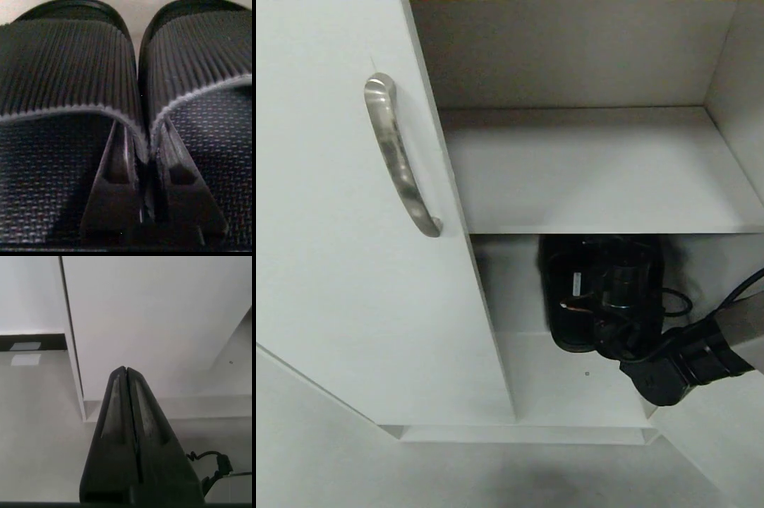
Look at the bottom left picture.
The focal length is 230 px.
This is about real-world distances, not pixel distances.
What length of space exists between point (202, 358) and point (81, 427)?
355 mm

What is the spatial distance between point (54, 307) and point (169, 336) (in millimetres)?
380

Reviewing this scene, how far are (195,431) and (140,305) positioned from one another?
1.398 ft

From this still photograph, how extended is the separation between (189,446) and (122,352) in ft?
1.15

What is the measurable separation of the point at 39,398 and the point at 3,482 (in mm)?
234

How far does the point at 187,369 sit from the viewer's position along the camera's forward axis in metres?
0.50

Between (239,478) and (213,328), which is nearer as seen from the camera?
(213,328)

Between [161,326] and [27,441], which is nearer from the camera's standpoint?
[161,326]

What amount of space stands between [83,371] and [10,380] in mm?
330

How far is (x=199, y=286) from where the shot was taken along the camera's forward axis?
0.33 metres

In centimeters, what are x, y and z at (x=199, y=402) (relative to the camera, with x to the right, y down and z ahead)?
(20.9, 6.0, 68.4)

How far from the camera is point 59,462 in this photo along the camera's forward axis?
56.9cm

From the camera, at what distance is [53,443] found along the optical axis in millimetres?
590

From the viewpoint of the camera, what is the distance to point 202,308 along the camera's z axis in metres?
0.37

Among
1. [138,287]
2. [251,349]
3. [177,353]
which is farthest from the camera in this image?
[251,349]

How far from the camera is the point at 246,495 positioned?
0.58 metres

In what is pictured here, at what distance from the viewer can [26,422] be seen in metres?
0.61

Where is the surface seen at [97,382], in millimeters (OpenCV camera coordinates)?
(-63, 1, 500)

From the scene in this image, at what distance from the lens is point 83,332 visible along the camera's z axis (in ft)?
1.25

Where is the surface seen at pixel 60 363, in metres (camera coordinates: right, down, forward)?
(-0.207, -0.058, 0.709)

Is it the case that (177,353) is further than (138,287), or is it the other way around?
(177,353)

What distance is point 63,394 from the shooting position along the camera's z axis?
2.173 feet

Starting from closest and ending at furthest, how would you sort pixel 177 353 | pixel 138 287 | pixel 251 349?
pixel 138 287 → pixel 177 353 → pixel 251 349
